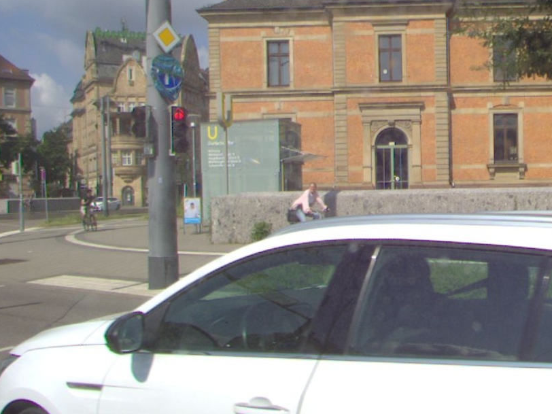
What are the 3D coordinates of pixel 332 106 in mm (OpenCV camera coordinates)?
(3100, -5260, 36541)

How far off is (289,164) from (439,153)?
9769 mm

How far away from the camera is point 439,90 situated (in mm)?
34305

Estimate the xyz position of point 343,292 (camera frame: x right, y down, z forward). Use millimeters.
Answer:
(404, 489, 3973)

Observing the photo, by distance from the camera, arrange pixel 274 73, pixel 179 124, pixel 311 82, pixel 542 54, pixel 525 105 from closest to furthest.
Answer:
1. pixel 542 54
2. pixel 179 124
3. pixel 525 105
4. pixel 311 82
5. pixel 274 73

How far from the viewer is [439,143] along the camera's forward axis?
34392mm

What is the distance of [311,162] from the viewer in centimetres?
3683

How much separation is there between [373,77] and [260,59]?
21.2 feet

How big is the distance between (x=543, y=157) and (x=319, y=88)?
1265 centimetres

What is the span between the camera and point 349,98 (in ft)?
117

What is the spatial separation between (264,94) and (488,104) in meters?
12.2

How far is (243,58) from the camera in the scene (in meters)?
37.7

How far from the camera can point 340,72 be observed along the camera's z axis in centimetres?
3562

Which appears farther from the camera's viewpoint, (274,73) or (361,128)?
(274,73)

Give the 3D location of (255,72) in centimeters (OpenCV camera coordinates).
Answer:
(-95, -709, 3749)

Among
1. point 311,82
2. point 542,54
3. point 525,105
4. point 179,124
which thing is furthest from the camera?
point 311,82

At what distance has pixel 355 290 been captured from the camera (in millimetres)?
3978

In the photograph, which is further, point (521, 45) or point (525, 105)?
point (525, 105)

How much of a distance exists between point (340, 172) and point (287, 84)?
926 cm

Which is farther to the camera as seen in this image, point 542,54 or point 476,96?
point 476,96

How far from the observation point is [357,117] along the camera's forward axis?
3548 cm

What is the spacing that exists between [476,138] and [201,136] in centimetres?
1485

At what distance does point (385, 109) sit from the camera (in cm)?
3493
